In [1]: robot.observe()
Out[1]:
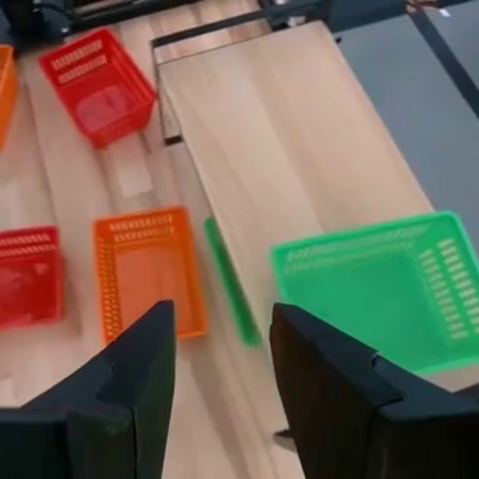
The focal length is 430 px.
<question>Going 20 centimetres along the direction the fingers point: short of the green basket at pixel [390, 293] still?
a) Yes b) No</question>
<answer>a) Yes</answer>
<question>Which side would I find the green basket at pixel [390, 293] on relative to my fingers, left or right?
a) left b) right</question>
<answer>b) right</answer>
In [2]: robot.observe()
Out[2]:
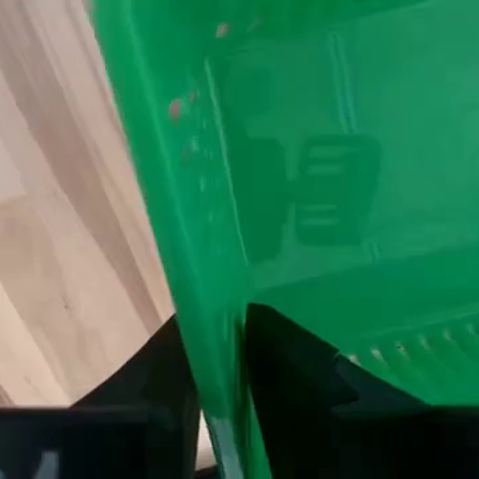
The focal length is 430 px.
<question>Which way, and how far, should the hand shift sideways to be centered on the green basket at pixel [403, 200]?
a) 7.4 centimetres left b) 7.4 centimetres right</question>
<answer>b) 7.4 centimetres right</answer>
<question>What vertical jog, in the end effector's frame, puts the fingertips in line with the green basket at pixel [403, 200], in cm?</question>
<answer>1.2 centimetres up</answer>
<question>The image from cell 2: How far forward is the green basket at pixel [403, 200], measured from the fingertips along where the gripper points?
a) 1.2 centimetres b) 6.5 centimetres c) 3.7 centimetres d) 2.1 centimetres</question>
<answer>b) 6.5 centimetres</answer>
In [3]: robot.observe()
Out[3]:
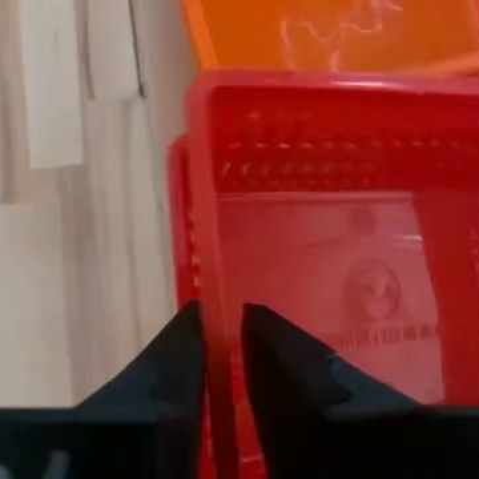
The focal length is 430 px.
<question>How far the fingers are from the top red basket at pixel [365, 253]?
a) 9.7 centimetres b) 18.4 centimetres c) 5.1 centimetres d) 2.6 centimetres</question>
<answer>a) 9.7 centimetres</answer>
